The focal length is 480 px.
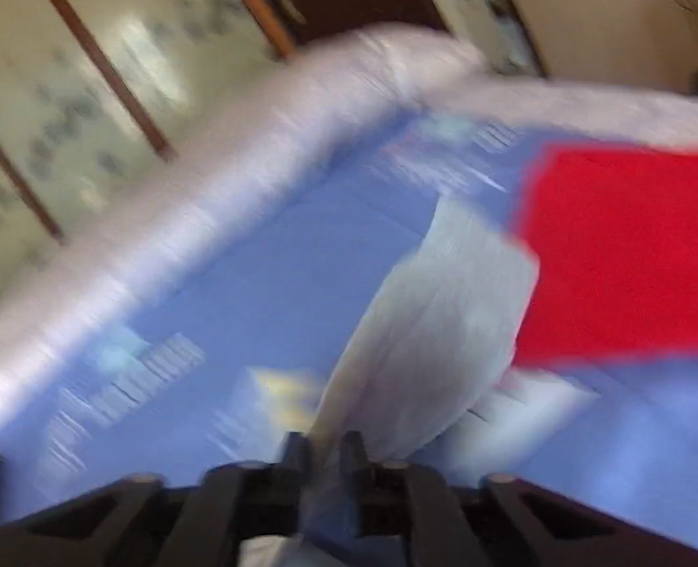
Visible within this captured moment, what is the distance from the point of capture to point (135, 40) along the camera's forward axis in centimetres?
188.1

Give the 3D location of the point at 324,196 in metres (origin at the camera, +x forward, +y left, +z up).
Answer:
(0.763, 0.038, 0.137)

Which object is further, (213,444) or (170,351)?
(170,351)

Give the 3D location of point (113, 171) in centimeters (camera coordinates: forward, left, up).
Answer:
(205.0, 107.6, 54.0)

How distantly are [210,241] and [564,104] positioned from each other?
0.612 meters

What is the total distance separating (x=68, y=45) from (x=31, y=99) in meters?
0.300

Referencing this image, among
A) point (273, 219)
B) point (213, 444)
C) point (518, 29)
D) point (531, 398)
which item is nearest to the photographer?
point (531, 398)

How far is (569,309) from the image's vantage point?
0.990 ft

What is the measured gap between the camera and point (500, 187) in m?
0.501

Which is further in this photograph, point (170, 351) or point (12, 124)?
point (12, 124)

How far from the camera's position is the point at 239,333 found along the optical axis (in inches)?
21.49

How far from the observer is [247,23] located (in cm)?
201.6

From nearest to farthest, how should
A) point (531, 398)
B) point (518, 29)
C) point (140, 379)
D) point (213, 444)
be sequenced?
point (531, 398) → point (213, 444) → point (140, 379) → point (518, 29)

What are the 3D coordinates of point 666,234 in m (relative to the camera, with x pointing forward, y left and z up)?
(0.289, -0.221, 0.038)

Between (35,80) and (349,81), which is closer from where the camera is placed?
(349,81)

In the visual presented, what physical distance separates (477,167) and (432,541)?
55.4 centimetres

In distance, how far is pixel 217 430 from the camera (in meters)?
0.415

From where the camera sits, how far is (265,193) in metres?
0.844

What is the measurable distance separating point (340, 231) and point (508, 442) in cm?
40.9

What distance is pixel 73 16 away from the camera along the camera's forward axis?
173.8 cm

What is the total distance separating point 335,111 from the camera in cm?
84.8

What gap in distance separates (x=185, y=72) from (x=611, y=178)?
2097 mm

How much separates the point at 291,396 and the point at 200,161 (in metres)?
0.779
